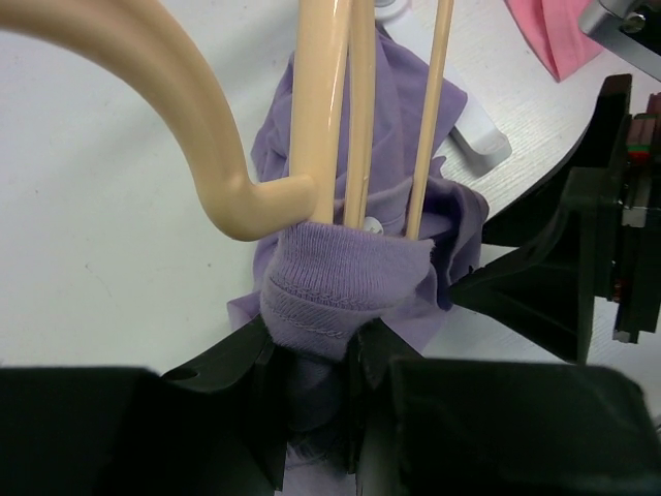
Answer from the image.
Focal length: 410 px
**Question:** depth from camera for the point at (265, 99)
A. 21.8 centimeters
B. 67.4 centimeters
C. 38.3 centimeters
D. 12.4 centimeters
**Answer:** C

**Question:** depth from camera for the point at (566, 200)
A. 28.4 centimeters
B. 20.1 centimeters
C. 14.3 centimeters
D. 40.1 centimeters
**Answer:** C

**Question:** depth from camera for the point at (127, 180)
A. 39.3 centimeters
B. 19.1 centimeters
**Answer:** A

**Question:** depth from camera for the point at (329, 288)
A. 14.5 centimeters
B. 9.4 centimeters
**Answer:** B

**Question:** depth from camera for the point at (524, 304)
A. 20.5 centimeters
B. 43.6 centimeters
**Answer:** A

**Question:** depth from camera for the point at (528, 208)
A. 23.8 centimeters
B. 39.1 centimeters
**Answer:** A

